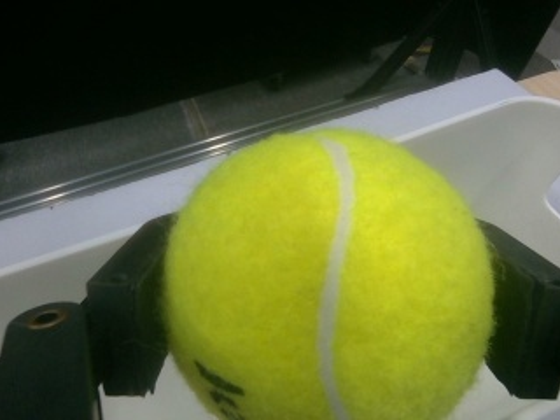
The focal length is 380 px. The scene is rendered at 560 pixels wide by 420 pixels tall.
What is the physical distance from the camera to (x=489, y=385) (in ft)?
0.57

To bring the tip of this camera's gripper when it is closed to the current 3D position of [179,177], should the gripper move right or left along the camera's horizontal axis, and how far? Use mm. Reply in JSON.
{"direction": "left", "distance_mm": 78}

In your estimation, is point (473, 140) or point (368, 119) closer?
point (473, 140)

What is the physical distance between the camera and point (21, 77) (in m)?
0.90

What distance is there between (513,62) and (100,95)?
4.030 ft

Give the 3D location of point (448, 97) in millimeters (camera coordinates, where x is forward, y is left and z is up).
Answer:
(310, -138, 93)

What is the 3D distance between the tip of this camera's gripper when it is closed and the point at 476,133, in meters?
0.10

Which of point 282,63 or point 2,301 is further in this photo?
point 282,63

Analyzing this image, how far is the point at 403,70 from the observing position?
1.46 meters

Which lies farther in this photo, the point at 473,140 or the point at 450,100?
the point at 450,100

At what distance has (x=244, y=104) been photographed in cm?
141.9

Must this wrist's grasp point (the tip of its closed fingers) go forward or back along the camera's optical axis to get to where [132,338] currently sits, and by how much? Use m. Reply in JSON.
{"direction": "back", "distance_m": 0.046}

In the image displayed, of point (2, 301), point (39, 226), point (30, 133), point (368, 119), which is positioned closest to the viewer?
point (2, 301)

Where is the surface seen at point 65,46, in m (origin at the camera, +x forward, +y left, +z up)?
(0.877, 0.498, 0.381)

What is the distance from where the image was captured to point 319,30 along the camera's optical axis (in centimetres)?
110.7

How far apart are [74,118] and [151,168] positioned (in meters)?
0.24

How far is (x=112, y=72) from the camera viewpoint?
3.175 ft

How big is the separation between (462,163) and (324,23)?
41.54 inches

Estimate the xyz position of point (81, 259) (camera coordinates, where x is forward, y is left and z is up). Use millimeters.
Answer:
(125, 65, -16)

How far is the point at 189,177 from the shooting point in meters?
0.26

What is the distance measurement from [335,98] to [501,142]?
4.335ft

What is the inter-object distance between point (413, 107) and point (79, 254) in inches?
10.50

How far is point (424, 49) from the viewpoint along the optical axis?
1.50 m

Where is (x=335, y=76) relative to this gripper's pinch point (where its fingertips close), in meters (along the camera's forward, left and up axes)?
(1.393, -0.210, 0.537)

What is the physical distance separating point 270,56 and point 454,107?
0.91 metres

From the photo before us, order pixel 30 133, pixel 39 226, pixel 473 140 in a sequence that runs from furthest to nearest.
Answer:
pixel 30 133, pixel 39 226, pixel 473 140

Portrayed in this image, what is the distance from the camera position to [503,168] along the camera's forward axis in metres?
0.18
